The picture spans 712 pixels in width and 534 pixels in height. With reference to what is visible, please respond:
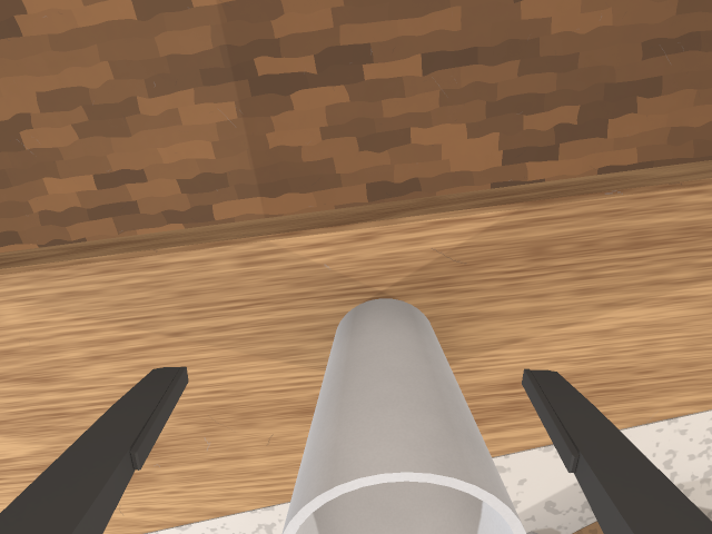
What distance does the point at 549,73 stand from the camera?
790mm

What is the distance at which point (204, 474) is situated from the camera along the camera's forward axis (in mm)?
264

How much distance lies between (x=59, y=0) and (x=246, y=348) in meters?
0.81

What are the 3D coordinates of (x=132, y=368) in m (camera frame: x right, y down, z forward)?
(-0.109, 0.050, 0.236)

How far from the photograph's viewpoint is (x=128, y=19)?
2.501 feet

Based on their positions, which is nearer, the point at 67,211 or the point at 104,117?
the point at 104,117

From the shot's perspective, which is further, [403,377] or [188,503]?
[188,503]

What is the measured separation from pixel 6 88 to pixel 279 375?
865 millimetres

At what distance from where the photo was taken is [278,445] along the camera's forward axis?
255mm

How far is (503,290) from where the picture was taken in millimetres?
217

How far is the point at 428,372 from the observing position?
0.16 meters

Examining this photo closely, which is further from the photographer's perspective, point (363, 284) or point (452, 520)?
point (363, 284)

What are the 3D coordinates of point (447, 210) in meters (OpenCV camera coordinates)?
(0.039, -0.024, 0.205)

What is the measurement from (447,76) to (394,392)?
0.75 m

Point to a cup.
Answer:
[395, 436]

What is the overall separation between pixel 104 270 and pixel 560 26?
2.613 ft

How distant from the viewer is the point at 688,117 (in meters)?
0.82

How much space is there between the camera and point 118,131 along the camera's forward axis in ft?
2.73
